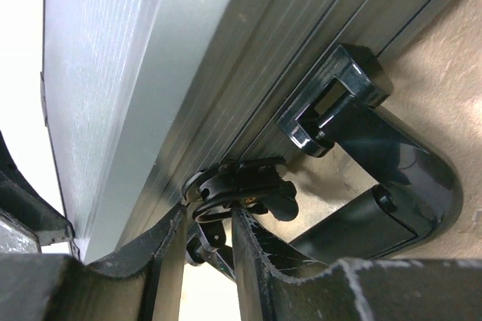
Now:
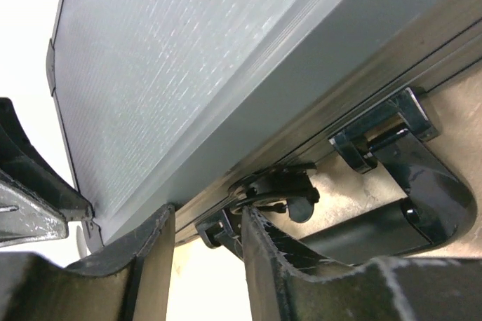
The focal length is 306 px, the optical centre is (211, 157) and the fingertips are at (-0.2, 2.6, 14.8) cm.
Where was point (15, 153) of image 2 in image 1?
[0, 178]
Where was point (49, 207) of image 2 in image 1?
[21, 227]
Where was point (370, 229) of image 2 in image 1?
[347, 226]
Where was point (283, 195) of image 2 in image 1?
[251, 194]
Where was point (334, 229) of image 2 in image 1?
[317, 228]
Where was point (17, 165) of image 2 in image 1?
[1, 190]
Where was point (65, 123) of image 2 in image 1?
[55, 151]
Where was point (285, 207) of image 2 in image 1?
[265, 207]
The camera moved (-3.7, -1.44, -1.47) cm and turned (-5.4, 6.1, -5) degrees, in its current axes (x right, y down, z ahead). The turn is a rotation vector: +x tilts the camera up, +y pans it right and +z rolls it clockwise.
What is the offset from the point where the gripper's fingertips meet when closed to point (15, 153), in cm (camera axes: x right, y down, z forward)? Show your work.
In image 1: (0, 178)
Lens distortion: small
Corrected for the turn = (0, 178) rotated by (5.4, -6.1, 5) degrees = (-52, 128)
Parallax in x = -52 - 15 = -67 px
Pixels from centre = -52 - 211 = -263 px
Depth = (focal length * move right - pixels from centre * move ahead) / parallax = (306 * (-3.7) - (-263) * (-1.47)) / (-67) = (-1132.2 - 386.61) / (-67) = -1518.81 / (-67) = 22.7 cm
Right of the camera ~ -14.7 cm
Down from the camera ~ -0.3 cm
Offset = (right, down, depth) - fingertips = (-14.7, -0.3, 22.7) - (-0.2, 2.6, 14.8) = (-14.5, -2.9, 7.9) cm
Between the fingers? no
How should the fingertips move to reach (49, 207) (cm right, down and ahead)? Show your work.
In image 1: (21, 227)
Lens distortion: small
Corrected for the turn = (21, 227) rotated by (5.4, -6.1, 5) degrees = (-29, 182)
Parallax in x = -29 - 49 = -78 px
Pixels from centre = -29 - 211 = -240 px
Depth = (focal length * move right - pixels from centre * move ahead) / parallax = (306 * (-3.7) - (-240) * (-1.47)) / (-78) = (-1132.2 - 352.8) / (-78) = -1485 / (-78) = 19.0 cm
Right of the camera = (x - centre x) * depth / focal length = (49 - 211) * 19.0 / 306 = -10.1 cm
Down from the camera = (y - centre y) * depth / focal length = (207 - 157) * 19.0 / 306 = 3.1 cm
Offset = (right, down, depth) - fingertips = (-10.1, 3.1, 19.0) - (-0.2, 2.6, 14.8) = (-9.9, 0.5, 4.2) cm
Between the fingers? no
